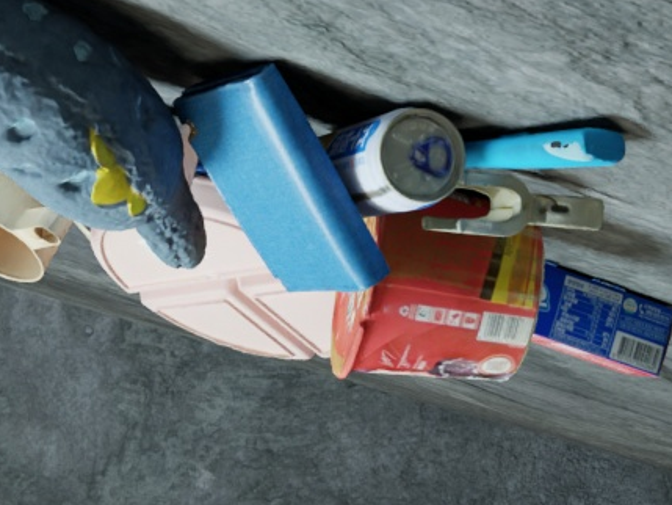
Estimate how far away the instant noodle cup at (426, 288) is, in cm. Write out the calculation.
Edge pixels: (336, 296), (540, 296)
True span ≈ 12.8 cm
Span in pixels = 540 − 336 = 204 px
Focal length ≈ 1440 px
Depth = focal length × true span / span in pixels = 1440 × 12.8 / 204 = 90.4 cm
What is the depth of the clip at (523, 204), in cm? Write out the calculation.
Edge pixels: (422, 224), (603, 205)
True span ≈ 10.3 cm
Span in pixels = √((603 − 422)² + (224 − 205)²) = 182 px
Depth = focal length × true span / span in pixels = 1440 × 10.3 / 182 = 81.5 cm
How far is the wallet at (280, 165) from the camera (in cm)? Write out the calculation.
Edge pixels: (218, 81), (344, 292)
True span ≈ 13.6 cm
Span in pixels = √((344 − 218)² + (292 − 81)²) = 246 px
Depth = focal length × true span / span in pixels = 1440 × 13.6 / 246 = 79.6 cm
